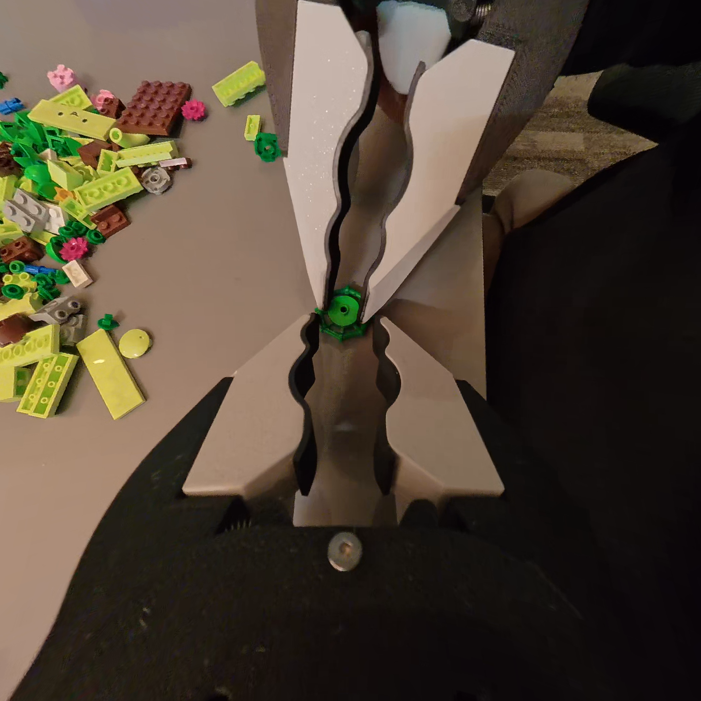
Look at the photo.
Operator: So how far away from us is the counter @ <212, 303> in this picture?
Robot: approximately 0.162 meters
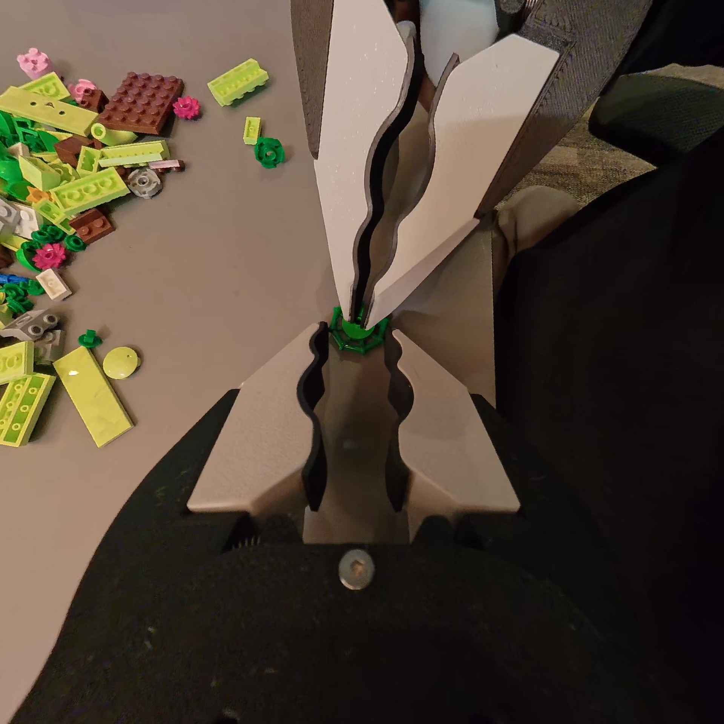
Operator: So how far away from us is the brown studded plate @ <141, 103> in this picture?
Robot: approximately 0.172 meters
